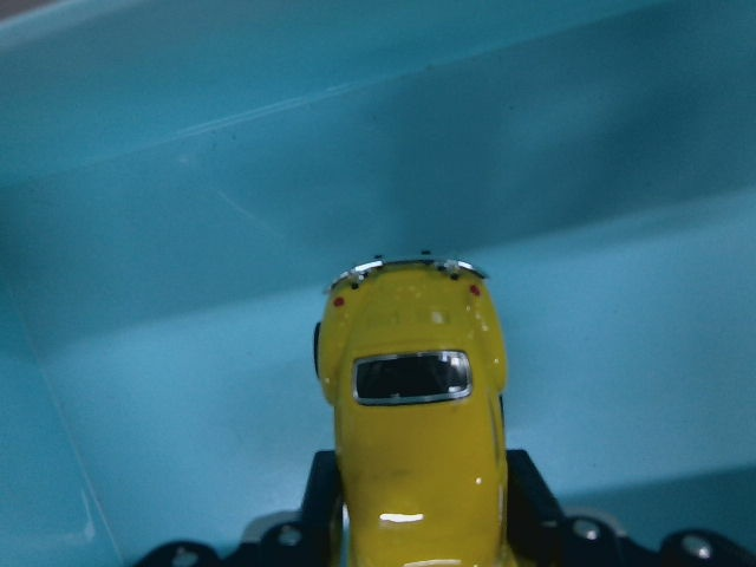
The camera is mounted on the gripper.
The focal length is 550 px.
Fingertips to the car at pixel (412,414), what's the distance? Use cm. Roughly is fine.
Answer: 5 cm from the fingertips.
